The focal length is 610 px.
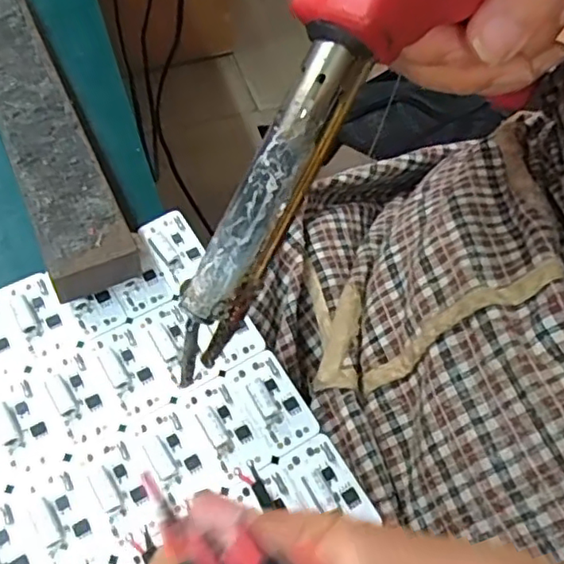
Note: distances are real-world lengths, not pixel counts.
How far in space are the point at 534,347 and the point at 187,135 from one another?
3.430 feet

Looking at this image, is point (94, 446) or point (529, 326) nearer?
point (94, 446)

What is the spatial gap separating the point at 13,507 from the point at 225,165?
1.107 meters

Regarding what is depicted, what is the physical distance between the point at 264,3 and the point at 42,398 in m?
1.461

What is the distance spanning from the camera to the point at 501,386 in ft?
0.799

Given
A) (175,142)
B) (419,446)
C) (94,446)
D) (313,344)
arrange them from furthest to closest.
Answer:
(175,142), (313,344), (419,446), (94,446)

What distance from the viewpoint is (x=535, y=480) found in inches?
9.10

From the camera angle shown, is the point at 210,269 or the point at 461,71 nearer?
the point at 210,269

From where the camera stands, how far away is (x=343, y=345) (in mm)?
294

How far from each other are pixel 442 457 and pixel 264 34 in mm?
1405

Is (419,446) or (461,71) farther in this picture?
(419,446)

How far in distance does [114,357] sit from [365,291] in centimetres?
14.5

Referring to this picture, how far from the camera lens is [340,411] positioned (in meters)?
0.280

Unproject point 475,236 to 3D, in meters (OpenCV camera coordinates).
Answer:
(0.084, -0.020, 0.275)

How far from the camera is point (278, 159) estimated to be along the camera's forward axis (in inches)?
6.49

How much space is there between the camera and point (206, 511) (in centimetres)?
12.7

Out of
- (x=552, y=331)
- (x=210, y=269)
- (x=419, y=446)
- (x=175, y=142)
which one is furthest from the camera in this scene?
(x=175, y=142)

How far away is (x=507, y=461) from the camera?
9.39 inches

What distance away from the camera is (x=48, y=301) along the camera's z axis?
22.4 cm

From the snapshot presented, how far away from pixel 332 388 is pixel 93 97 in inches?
6.86

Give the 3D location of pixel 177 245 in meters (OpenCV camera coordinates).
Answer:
(-0.042, -0.015, 0.242)

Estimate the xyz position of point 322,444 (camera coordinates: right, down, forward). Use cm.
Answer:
(1.3, 5.5, 21.5)

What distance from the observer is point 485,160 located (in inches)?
11.90
